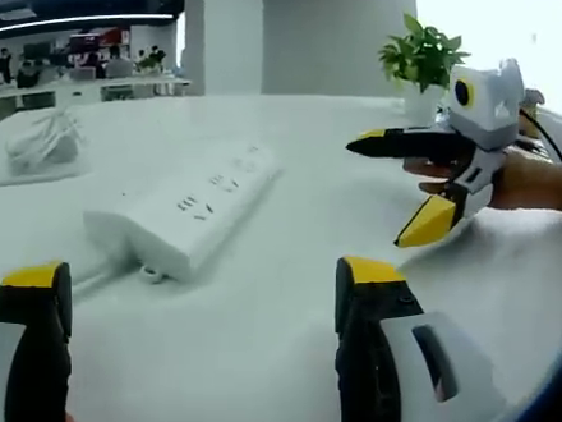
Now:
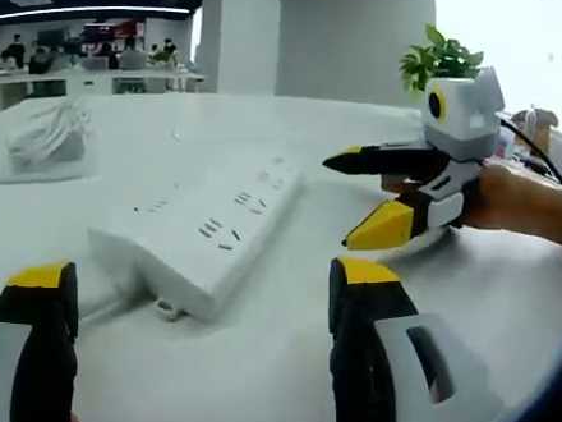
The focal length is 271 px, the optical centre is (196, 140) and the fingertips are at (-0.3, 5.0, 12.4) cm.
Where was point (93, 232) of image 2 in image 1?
[88, 214]
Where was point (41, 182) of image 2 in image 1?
[40, 182]
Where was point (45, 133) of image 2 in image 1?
[41, 137]
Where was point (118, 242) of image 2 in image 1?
[110, 220]
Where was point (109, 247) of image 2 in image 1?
[102, 227]
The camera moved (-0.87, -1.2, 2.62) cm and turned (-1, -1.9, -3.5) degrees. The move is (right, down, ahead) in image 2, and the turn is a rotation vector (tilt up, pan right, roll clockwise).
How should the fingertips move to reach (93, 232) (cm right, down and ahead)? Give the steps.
In image 1: (88, 214)
Lens distortion: too large to triangulate
Estimated depth ≈ 14.9 cm
Right of the camera ≈ -6.2 cm
Down from the camera ≈ 5.5 cm
From the fingertips = (right, down, depth) - fingertips = (-6.2, 5.5, 14.9) - (-0.3, 5.0, 12.4) = (-5.9, 0.5, 2.5) cm
Is that point where the fingertips would close? no
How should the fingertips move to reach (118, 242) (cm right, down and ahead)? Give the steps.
In image 1: (110, 220)
Lens distortion: too large to triangulate
Estimated depth ≈ 13.6 cm
Right of the camera ≈ -4.3 cm
Down from the camera ≈ 5.5 cm
From the fingertips = (right, down, depth) - fingertips = (-4.3, 5.5, 13.6) - (-0.3, 5.0, 12.4) = (-4.0, 0.5, 1.2) cm
Is that point where the fingertips would close? maybe
